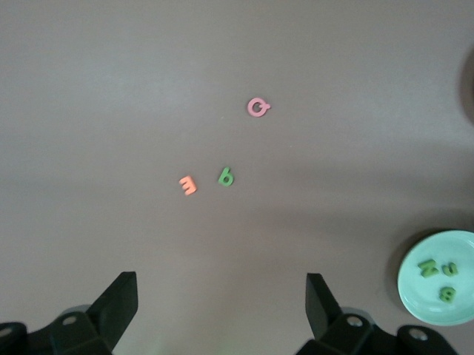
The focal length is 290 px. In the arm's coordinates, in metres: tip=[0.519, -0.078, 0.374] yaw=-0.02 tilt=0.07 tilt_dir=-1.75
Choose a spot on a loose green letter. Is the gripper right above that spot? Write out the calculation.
Loose green letter: pixel (226, 177)
Spot straight below the gripper: (236, 182)
Gap right in the image ≈ -0.018 m
Gap up in the image ≈ 0.011 m
Image right, in the arm's axes = (cos(yaw), sin(yaw)) = (cos(-0.02), sin(-0.02)) = (1.000, -0.020)
Image up, in the arm's axes = (-sin(yaw), cos(yaw)) = (0.020, 1.000)
Move = gap right * image right + gap up * image up = -0.018 * (1.000, -0.020) + 0.011 * (0.020, 1.000) = (-0.018, 0.011) m
Goal = tip + move = (0.519, -0.078) + (-0.018, 0.011) = (0.501, -0.067) m
Distance to move = sqrt((-0.018)^2 + 0.011^2) = 0.021 m
Lined up (within 0.02 m)? 0.021 >= 0.02, so no
